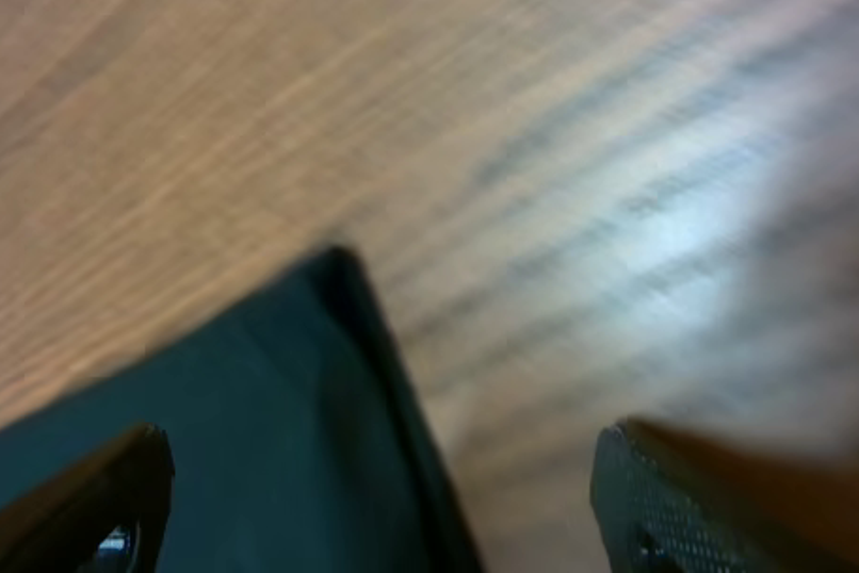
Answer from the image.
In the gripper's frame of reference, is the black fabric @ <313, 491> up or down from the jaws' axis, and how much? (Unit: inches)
1.4 inches down.
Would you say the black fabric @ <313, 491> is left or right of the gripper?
Left.
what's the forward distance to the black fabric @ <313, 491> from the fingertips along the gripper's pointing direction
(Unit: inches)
1.0 inches.
